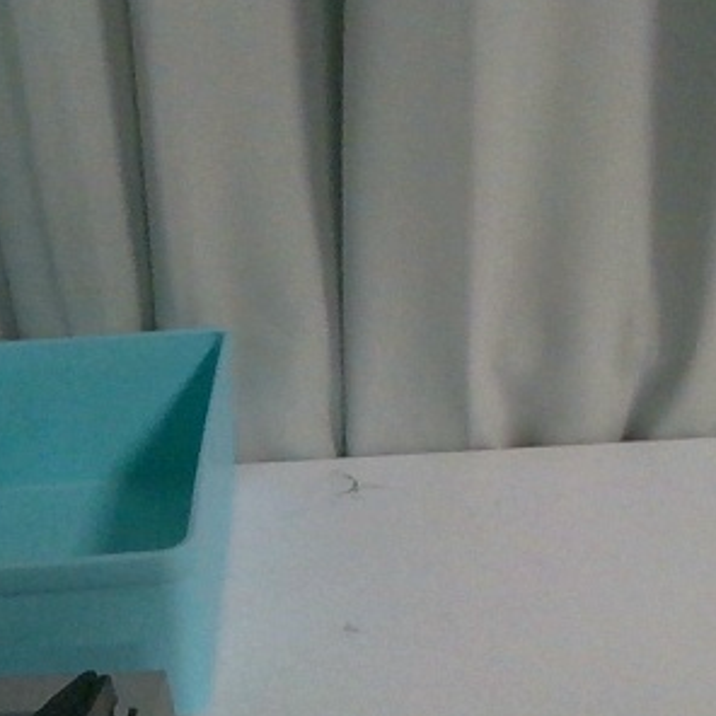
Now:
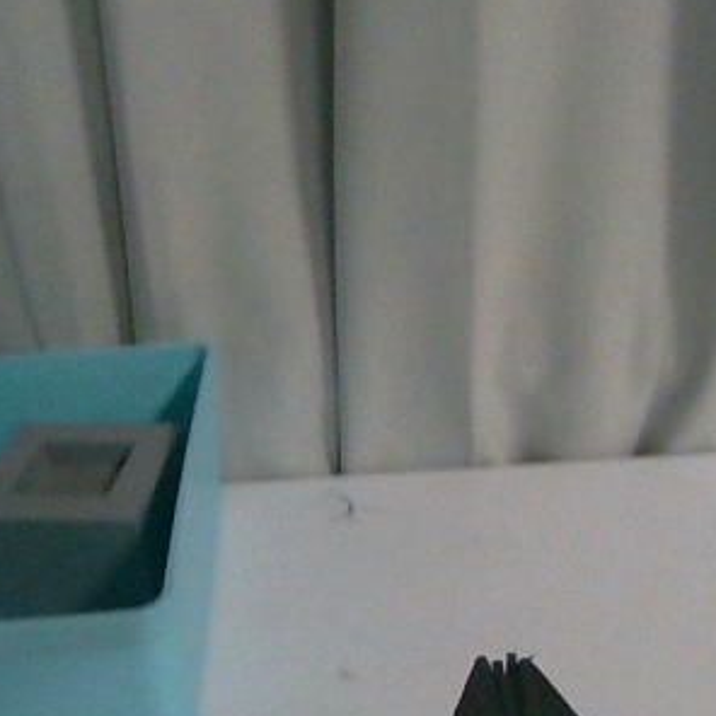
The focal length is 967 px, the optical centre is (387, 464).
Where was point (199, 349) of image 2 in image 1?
[216, 335]
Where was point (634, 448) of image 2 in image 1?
[622, 434]
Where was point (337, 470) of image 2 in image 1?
[343, 452]
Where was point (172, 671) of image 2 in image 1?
[194, 612]
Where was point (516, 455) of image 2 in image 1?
[510, 440]
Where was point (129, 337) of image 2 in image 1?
[151, 324]
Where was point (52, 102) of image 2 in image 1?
[86, 104]
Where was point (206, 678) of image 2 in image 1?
[221, 633]
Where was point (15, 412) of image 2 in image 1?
[44, 393]
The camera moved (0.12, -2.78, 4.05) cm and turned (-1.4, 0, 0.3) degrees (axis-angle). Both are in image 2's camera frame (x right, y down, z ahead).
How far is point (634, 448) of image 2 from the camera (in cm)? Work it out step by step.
Match in image 1: (622, 434)
Lens distortion: small
Corrected for the turn = (622, 434) rotated by (1.4, 0, -0.3) degrees = (622, 409)
Shift in y = 409 - 448 = -39 px
Pixels from centre = 409 - 464 = -55 px
Depth = (focal length * move down - pixels from centre * move ahead) / shift = (967 * (-2.78) - (-55) * 4.05) / (-39) = (-2688.26 - (-222.75)) / (-39) = -2465.51 / (-39) = 63.2 cm
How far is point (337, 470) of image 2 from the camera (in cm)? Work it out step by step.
Match in image 1: (343, 452)
Lens distortion: small
Corrected for the turn = (343, 452) rotated by (1.4, 0, -0.3) degrees = (343, 429)
Shift in y = 429 - 470 = -41 px
Pixels from centre = 429 - 464 = -35 px
Depth = (focal length * move down - pixels from centre * move ahead) / shift = (967 * (-2.78) - (-35) * 4.05) / (-41) = (-2688.26 - (-141.75)) / (-41) = -2546.51 / (-41) = 62.1 cm
